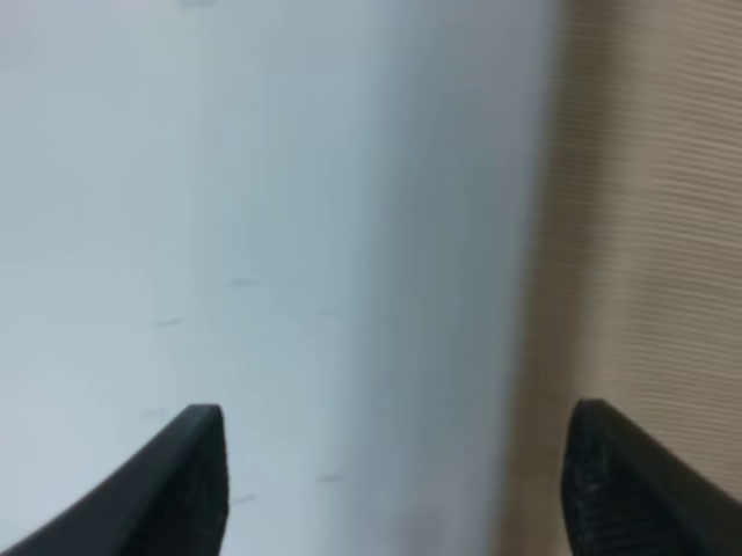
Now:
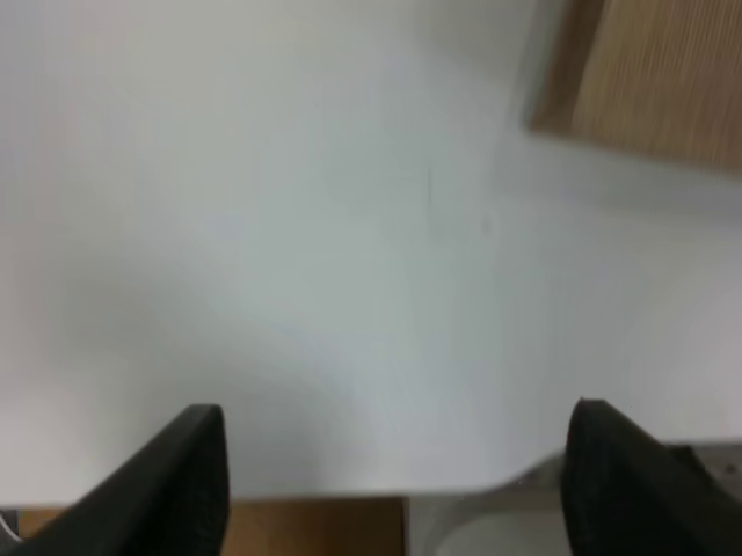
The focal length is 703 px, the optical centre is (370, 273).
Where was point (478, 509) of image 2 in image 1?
out of view
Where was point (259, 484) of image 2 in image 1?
out of view
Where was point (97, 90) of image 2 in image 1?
out of view
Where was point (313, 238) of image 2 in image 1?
out of view
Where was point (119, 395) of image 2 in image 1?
out of view
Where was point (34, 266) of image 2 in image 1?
out of view
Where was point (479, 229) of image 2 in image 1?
out of view
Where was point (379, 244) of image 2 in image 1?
out of view
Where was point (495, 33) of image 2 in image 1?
out of view
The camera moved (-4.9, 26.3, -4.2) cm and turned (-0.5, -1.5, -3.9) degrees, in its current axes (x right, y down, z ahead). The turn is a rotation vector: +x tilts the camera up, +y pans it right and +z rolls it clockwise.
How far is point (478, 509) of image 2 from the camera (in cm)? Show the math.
In image 1: out of view, so can't triangulate
Depth by eye ≈ 54.7 cm
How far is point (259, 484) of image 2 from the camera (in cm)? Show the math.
In image 1: out of view, so can't triangulate
Depth by eye ≈ 38.7 cm
